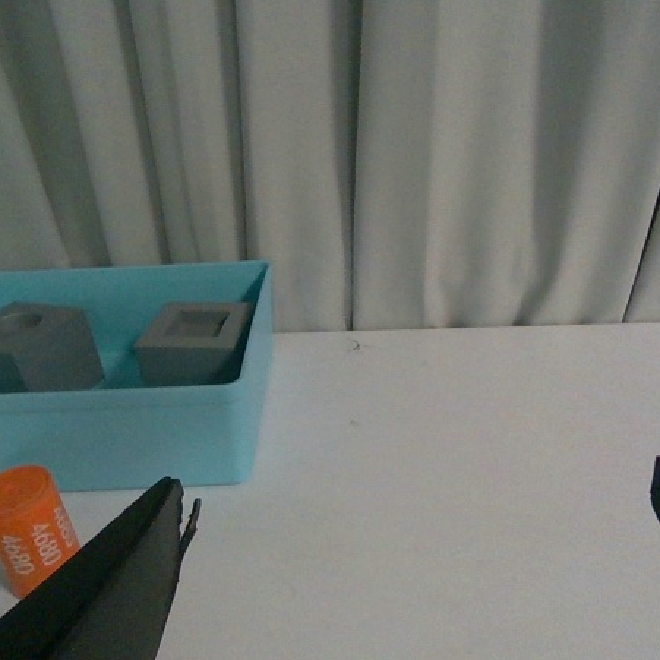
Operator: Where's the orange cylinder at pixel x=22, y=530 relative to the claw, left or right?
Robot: Left.
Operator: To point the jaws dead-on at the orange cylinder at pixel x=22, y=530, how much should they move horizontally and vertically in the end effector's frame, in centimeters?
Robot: Left by 20.8 centimeters; down by 20.2 centimeters.
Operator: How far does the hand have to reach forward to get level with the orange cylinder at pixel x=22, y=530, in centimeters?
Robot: 17.5 centimeters.
